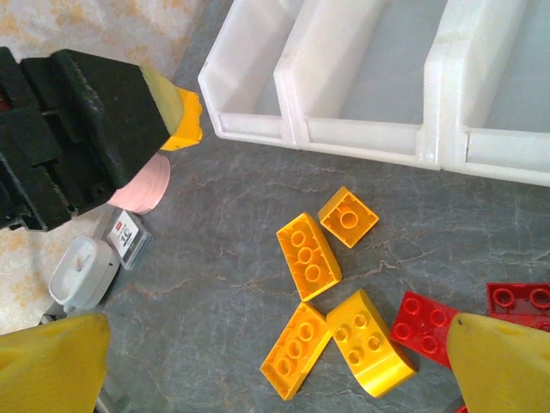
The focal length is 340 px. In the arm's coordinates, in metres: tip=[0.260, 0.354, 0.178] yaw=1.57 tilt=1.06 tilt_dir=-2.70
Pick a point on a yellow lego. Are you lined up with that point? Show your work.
Yellow lego: pixel (379, 363)
Where the gripper would land, going straight down: (426, 349)
Error right in the image ≈ -0.030 m
Error up in the image ≈ -0.007 m
Image right, in the arm's axes = (cos(yaw), sin(yaw)) = (cos(1.57), sin(1.57)) = (0.001, 1.000)
Image up, in the arm's axes = (-sin(yaw), cos(yaw)) = (-1.000, 0.001)
Move = error right * image right + error up * image up = -0.030 * (0.001, 1.000) + (-0.007) * (-1.000, 0.001) = (0.007, -0.030) m
New position = tip + move = (0.260, 0.354) + (0.007, -0.030) = (0.267, 0.324) m
Length of the move = sqrt(0.007^2 + (-0.030)^2) = 0.031 m
Lined up (within 0.02 m)? 0.031 >= 0.02, so no
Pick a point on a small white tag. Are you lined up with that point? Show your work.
Small white tag: pixel (125, 231)
Where the gripper would land, going straight down: (426, 349)
Error right in the image ≈ -0.372 m
Error up in the image ≈ 0.161 m
Image right, in the arm's axes = (cos(yaw), sin(yaw)) = (cos(1.57), sin(1.57)) = (0.001, 1.000)
Image up, in the arm's axes = (-sin(yaw), cos(yaw)) = (-1.000, 0.001)
Move = error right * image right + error up * image up = -0.372 * (0.001, 1.000) + 0.161 * (-1.000, 0.001) = (-0.161, -0.372) m
New position = tip + move = (0.260, 0.354) + (-0.161, -0.372) = (0.099, -0.018) m
Length of the move = sqrt((-0.161)^2 + (-0.372)^2) = 0.405 m
Lined up (within 0.02 m)? 0.405 >= 0.02, so no
